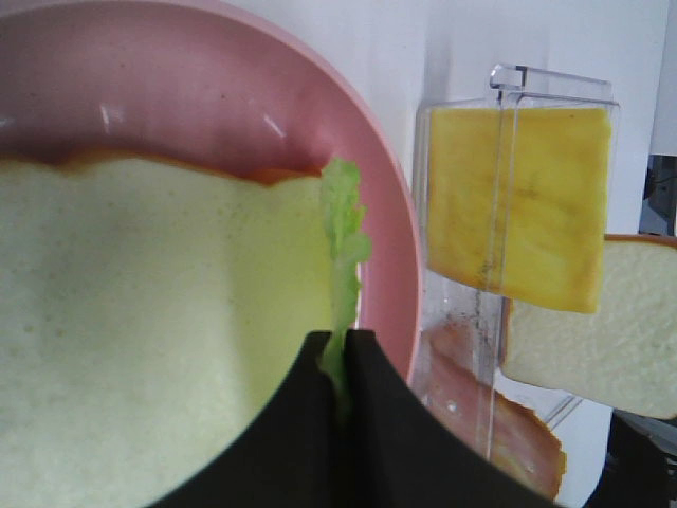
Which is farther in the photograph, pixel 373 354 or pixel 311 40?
pixel 311 40

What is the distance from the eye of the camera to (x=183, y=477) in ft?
0.496

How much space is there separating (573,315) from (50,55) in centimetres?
29.6

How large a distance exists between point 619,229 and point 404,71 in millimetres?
371

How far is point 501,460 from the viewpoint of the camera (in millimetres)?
238

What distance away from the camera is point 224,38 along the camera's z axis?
14.2 cm

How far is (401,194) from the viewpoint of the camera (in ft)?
0.648

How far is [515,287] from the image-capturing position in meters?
0.224

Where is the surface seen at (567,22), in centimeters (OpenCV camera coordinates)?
(15.3, -13.8, 34.9)

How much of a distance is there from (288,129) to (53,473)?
0.118 metres

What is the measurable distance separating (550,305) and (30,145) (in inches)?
7.52

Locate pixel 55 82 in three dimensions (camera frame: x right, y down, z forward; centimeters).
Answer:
(-6.7, -3.5, 12.5)

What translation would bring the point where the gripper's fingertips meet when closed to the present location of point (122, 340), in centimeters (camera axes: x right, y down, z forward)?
(-5.3, -0.5, 0.9)

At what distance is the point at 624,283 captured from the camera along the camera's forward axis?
294 millimetres

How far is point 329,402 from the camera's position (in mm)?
91

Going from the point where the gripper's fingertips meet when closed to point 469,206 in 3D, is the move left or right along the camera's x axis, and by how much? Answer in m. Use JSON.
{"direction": "right", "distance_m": 0.059}

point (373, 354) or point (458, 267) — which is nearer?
point (373, 354)

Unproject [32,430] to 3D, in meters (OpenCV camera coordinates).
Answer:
(-0.069, 0.045, 0.119)

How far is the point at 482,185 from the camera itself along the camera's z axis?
0.227 metres

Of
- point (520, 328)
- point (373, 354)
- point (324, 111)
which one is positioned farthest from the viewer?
point (520, 328)

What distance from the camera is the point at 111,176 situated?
0.122m

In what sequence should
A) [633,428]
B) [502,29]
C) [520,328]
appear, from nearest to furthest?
[502,29], [520,328], [633,428]

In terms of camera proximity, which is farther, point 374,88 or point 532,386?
point 532,386

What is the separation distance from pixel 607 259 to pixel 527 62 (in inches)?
4.95

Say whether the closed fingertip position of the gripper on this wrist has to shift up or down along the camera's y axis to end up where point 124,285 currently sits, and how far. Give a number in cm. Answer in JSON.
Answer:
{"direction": "up", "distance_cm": 1.8}

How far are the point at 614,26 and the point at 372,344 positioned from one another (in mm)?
409

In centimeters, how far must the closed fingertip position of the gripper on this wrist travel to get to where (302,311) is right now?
5.4
